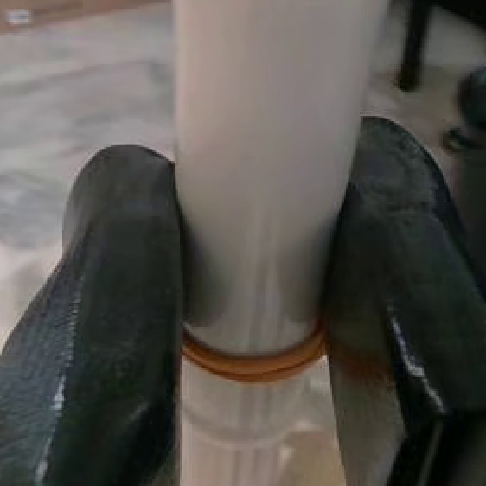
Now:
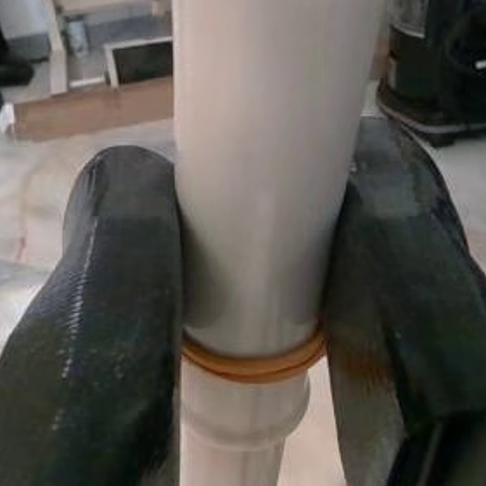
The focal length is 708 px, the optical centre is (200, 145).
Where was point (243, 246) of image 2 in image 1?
moved
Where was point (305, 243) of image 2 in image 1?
on the gripper
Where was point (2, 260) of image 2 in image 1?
out of view
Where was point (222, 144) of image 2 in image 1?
moved
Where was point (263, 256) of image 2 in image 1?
moved
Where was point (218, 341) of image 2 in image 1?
on the gripper
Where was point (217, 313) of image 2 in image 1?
on the gripper
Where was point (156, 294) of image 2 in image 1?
on the gripper
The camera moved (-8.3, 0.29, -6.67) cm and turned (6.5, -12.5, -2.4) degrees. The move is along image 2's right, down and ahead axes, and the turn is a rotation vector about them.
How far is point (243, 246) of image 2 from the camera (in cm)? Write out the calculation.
In image 1: it moved, so can't triangulate
Depth ≈ 8.0 cm
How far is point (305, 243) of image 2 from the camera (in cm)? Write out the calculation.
In image 1: it moves with the camera, so can't triangulate
Depth ≈ 8.1 cm
